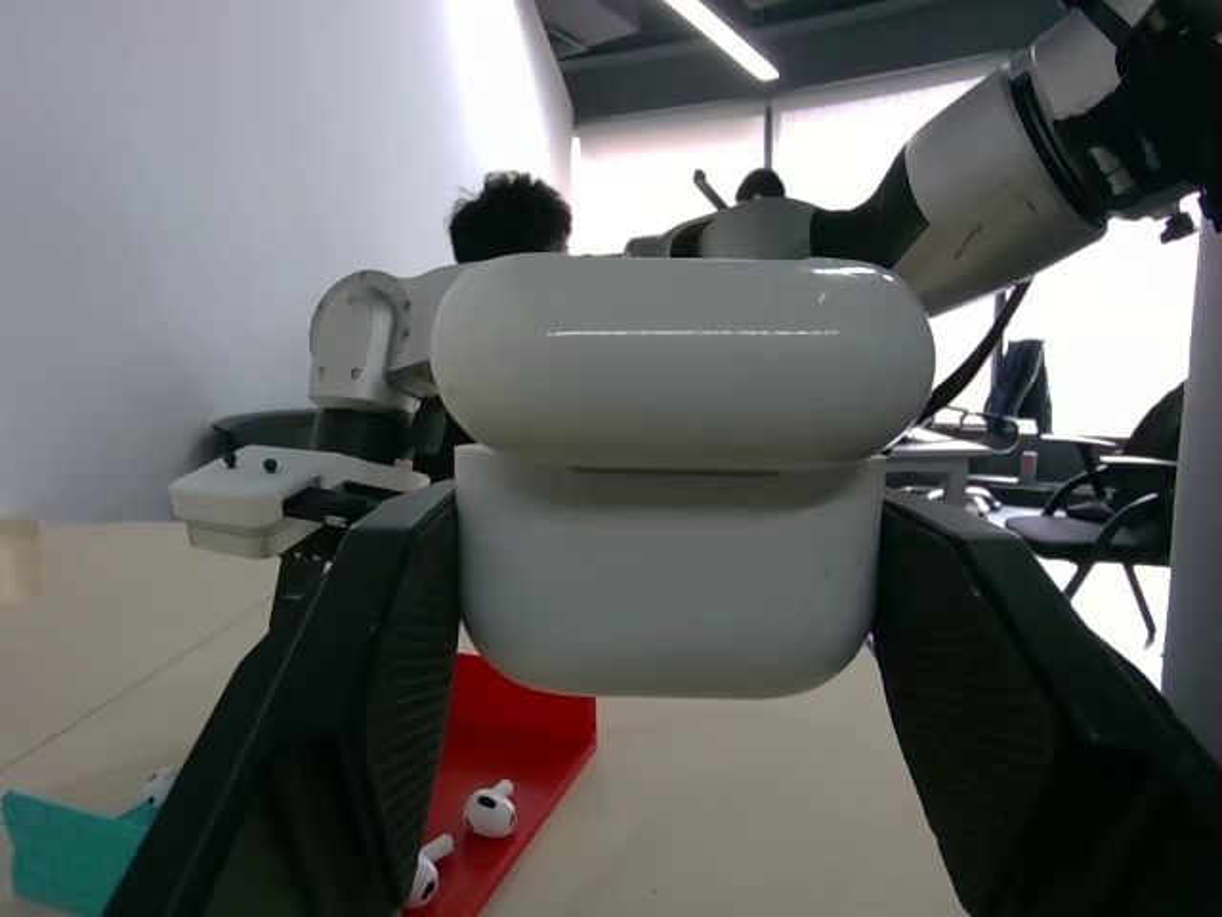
I'm about to grab the earbud at pixel (489, 812). How wide is it?
0.8 in
Distance of the earbud at pixel (489, 812) from the lens?
11.2 in
